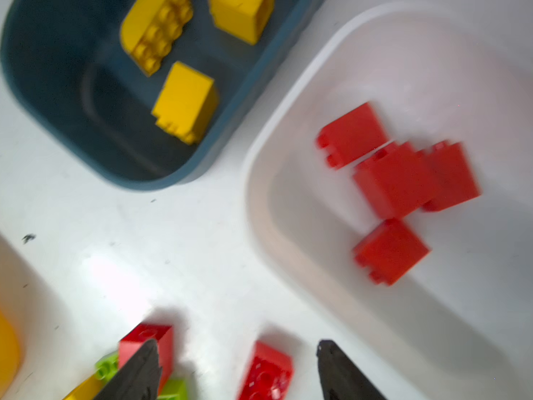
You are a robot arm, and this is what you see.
how do i move the hand so it points straight at the red lego, left/right and up/down
Give it in inches.
Answer: right by 0.9 in, then down by 4.2 in
What's the along-axis gap between the gripper tips and the red lego? Give it in inches.
Answer: 2.0 in
